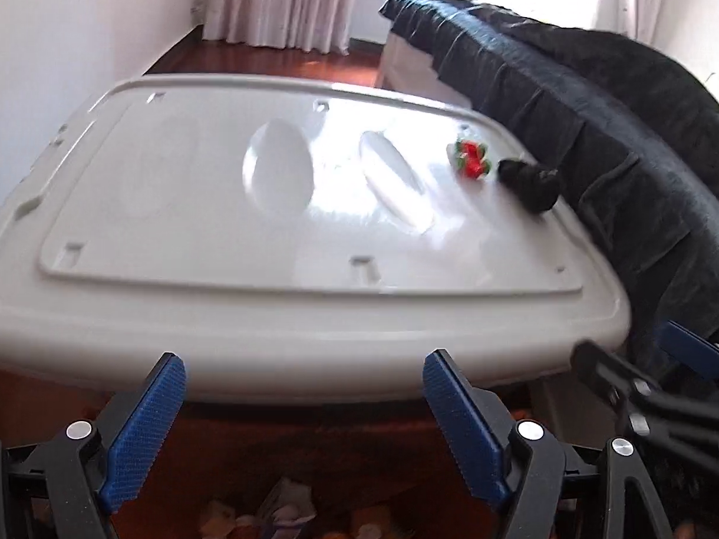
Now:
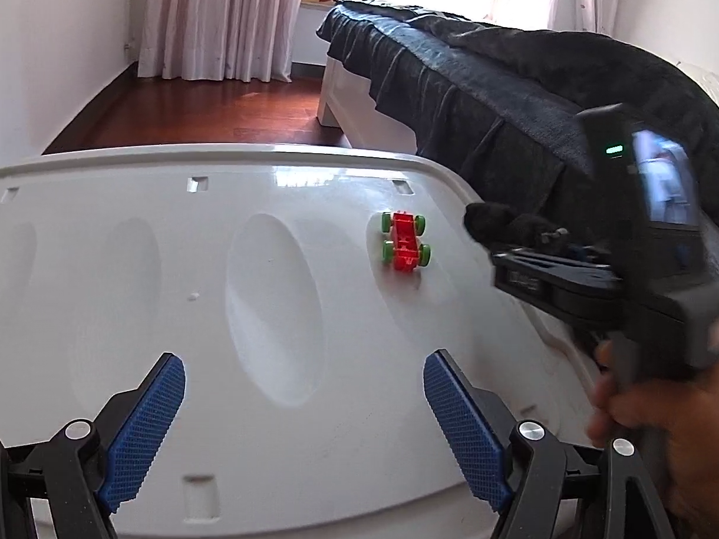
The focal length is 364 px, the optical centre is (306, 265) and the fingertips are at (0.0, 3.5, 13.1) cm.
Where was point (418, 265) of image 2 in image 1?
[482, 174]
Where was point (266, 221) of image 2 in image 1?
[376, 136]
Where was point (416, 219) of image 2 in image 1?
[479, 147]
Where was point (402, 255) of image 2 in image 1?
[471, 165]
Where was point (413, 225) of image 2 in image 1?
[477, 151]
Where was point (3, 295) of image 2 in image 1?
[172, 157]
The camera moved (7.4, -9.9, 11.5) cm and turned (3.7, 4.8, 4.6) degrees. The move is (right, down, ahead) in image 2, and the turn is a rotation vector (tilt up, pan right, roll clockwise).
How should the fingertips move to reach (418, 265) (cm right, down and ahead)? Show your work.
Match in image 1: (482, 174)
Lens distortion: too large to triangulate
Depth: about 30.0 cm
Right of the camera: about 9.5 cm
Down from the camera: about 0.0 cm
From the fingertips = (right, down, depth) - fingertips = (9.5, 0.0, 30.0) - (0.0, 3.5, 13.1) = (9.5, -3.5, 16.9) cm
Between the fingers? no
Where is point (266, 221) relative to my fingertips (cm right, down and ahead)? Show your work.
Match in image 1: (376, 136)
Lens distortion: too large to triangulate
Depth: about 32.2 cm
Right of the camera = (x - centre x) * depth / focal length = (266 - 306) * 32.2 / 364 = -3.5 cm
Down from the camera = (y - centre y) * depth / focal length = (221 - 265) * 32.2 / 364 = -3.9 cm
From the fingertips = (right, down, depth) - fingertips = (-3.5, -3.9, 32.2) - (0.0, 3.5, 13.1) = (-3.5, -7.4, 19.1) cm
Between the fingers? no
